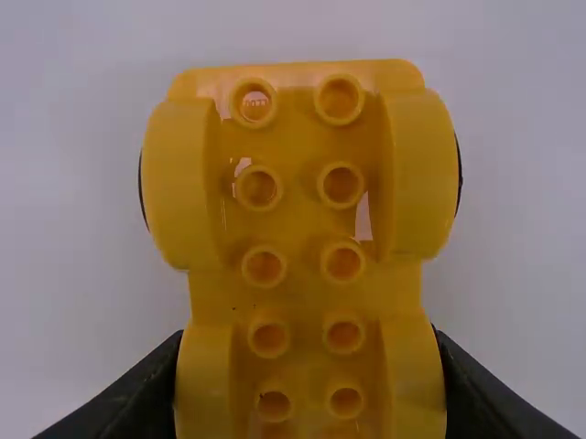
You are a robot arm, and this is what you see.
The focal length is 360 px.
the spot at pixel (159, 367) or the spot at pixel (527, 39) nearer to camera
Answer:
spot at pixel (159, 367)
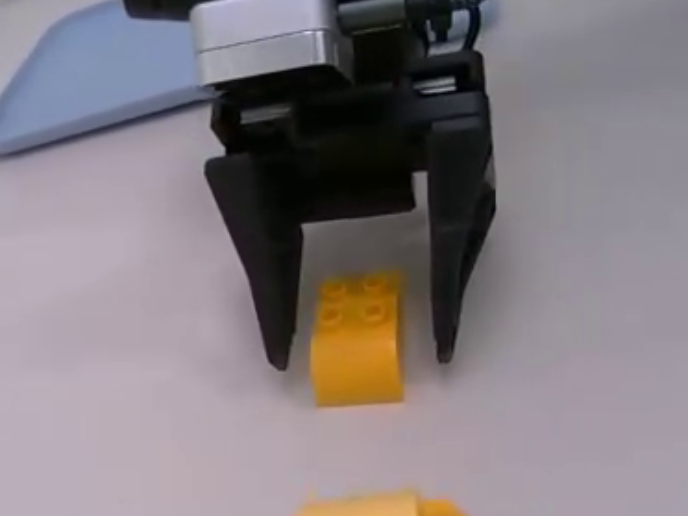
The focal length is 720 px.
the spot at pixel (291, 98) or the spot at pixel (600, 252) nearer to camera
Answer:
spot at pixel (291, 98)
